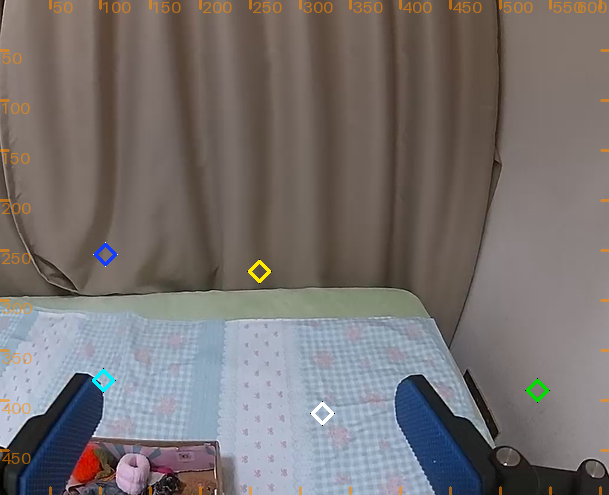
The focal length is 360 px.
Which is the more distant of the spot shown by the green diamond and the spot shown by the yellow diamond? the spot shown by the yellow diamond
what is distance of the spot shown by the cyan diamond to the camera 68.4 cm
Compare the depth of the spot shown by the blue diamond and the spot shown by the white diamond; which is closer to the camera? the spot shown by the white diamond
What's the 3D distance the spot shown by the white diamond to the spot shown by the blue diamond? 73.5 cm
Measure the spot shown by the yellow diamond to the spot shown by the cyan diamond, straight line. 54.0 cm
